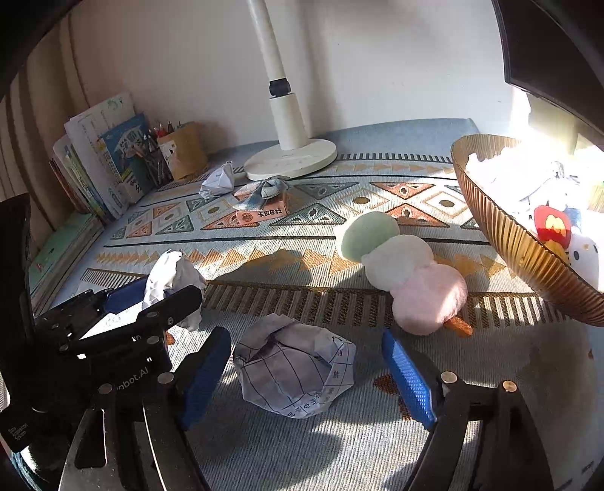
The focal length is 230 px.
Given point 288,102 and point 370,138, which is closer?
point 288,102

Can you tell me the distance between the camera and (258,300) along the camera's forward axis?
0.179 meters

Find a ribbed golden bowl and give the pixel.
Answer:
(520, 257)

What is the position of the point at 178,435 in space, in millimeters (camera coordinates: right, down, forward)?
(-35, 47, 45)

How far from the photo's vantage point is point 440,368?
0.374ft

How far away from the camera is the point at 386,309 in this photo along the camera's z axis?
0.152 m

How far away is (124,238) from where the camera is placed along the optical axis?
332 mm

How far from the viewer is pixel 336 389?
0.112 metres

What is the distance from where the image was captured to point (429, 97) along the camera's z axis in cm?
28.6

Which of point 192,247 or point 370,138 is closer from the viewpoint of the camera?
point 192,247

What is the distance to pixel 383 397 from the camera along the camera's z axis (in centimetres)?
11.2

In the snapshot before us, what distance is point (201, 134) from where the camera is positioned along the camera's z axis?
17.61 inches

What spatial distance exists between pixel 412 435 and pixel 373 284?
10.2cm

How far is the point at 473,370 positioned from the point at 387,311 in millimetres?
74

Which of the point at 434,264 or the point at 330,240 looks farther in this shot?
the point at 330,240

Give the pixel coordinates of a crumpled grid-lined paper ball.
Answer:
(295, 371)

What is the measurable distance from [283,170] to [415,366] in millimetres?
295

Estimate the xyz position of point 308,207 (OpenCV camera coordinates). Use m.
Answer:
(0.004, -0.068, 0.256)

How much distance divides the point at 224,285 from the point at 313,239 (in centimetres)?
9.2
